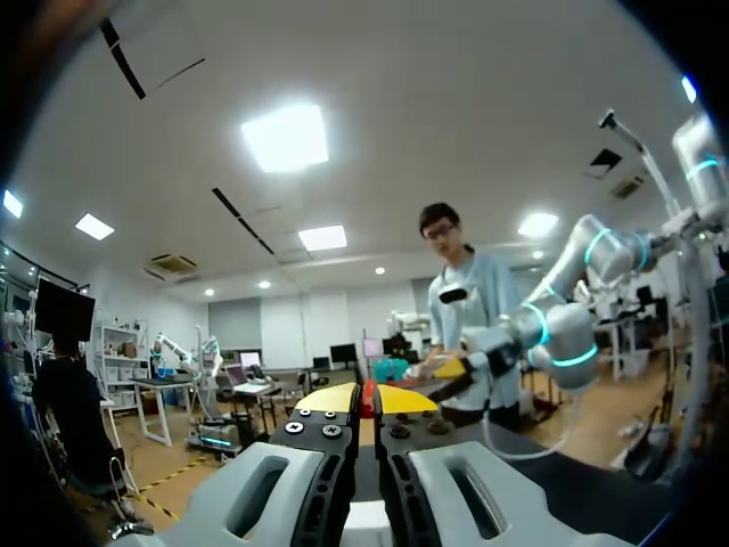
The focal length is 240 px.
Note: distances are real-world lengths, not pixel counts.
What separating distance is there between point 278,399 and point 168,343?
285.0 cm

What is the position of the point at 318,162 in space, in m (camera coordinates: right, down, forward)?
(-0.449, -1.038, 1.887)

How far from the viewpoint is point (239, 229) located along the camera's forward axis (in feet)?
8.703

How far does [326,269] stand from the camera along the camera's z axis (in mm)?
4137

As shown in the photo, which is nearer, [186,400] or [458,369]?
[458,369]

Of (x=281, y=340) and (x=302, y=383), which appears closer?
(x=302, y=383)

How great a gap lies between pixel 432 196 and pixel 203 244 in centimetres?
306.5

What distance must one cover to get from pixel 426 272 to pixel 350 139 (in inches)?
150.85

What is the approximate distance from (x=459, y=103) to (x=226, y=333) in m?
5.912

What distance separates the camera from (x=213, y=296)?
4695 mm

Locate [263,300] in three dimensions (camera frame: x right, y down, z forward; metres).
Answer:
(-2.343, 0.408, 4.963)

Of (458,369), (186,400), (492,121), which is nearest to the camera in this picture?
(458,369)

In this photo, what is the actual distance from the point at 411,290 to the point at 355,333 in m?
1.453

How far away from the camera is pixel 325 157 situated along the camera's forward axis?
1.786 metres

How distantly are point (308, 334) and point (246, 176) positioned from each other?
3593mm

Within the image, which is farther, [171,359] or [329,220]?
[171,359]

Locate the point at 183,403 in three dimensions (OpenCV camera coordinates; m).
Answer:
(-3.600, 2.365, 3.180)

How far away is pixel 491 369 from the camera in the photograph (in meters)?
0.388

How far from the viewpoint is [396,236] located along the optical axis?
3558 mm

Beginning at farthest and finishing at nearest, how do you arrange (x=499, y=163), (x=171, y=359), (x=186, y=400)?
1. (x=171, y=359)
2. (x=186, y=400)
3. (x=499, y=163)

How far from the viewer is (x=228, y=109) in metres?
1.126

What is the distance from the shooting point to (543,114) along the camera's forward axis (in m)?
1.316

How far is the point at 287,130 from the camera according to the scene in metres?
1.414
